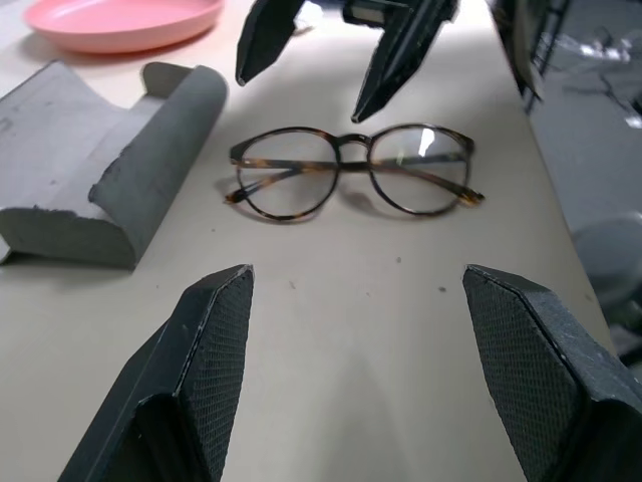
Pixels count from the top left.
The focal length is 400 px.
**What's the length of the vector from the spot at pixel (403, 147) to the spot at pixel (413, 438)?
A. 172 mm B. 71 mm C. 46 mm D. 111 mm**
A

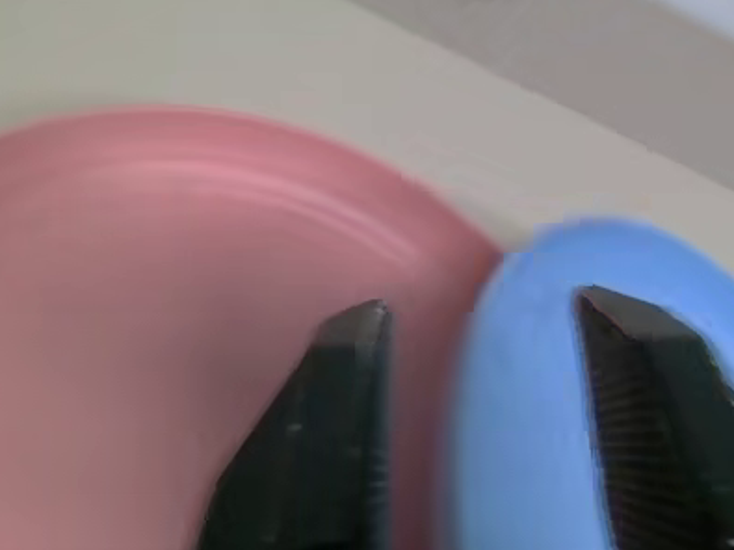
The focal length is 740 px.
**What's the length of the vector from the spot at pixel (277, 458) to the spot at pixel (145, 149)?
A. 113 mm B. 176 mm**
B

